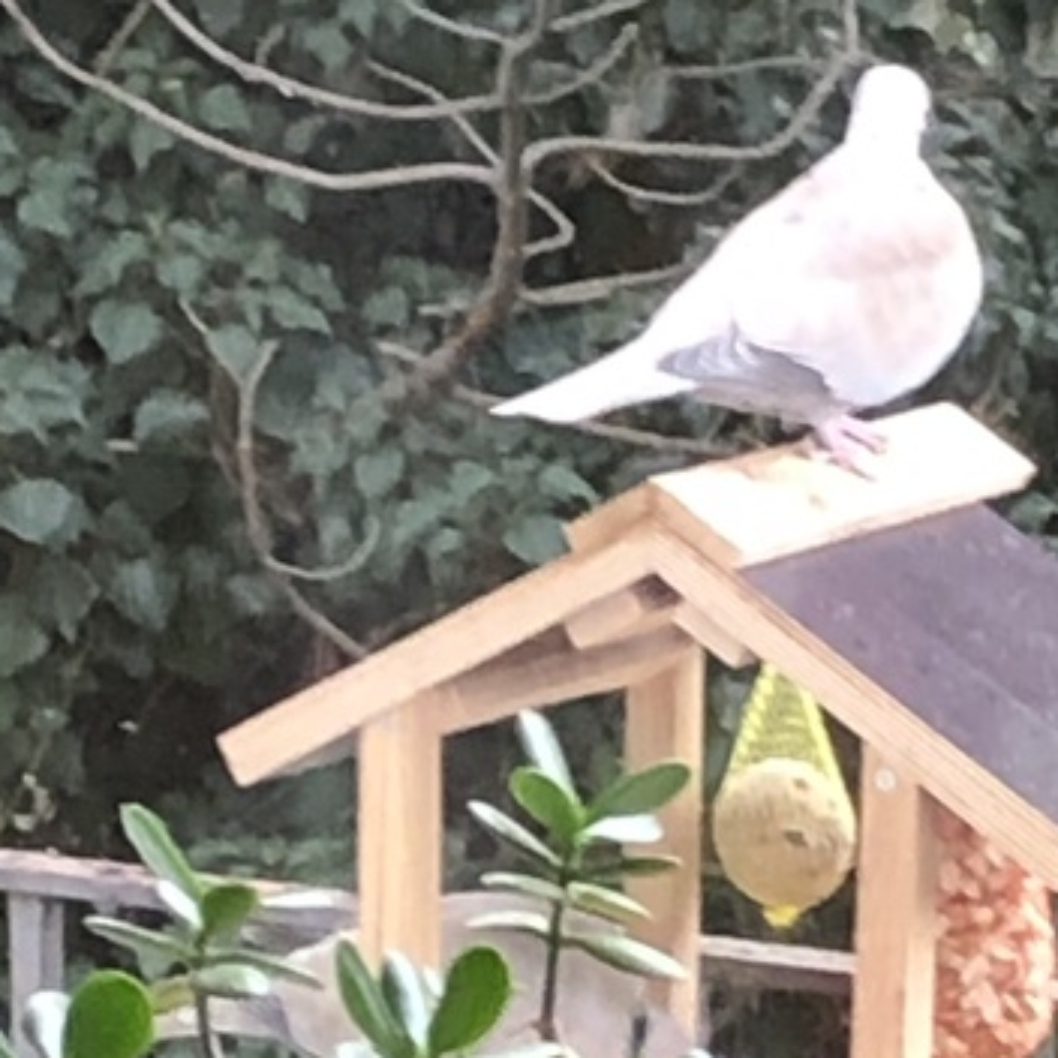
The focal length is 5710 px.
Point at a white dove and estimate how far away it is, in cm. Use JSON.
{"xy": [807, 296], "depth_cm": 264.6}
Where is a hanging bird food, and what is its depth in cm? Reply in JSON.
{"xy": [990, 960], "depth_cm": 263.6}
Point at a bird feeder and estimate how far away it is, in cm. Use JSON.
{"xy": [915, 710], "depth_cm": 254.1}
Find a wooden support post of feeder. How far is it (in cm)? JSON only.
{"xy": [891, 990], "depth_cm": 257.7}
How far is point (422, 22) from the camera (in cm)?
278.6
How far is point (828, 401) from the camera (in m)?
2.662
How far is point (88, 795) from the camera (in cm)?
287.9
